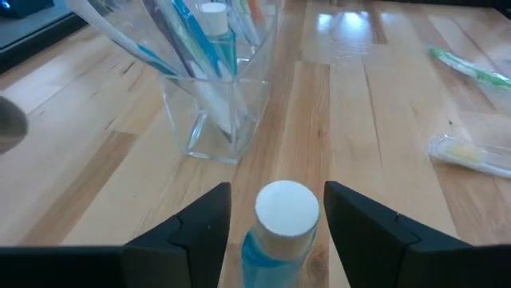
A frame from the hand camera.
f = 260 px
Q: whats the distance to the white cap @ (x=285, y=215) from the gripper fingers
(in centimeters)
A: approx 2.2 centimeters
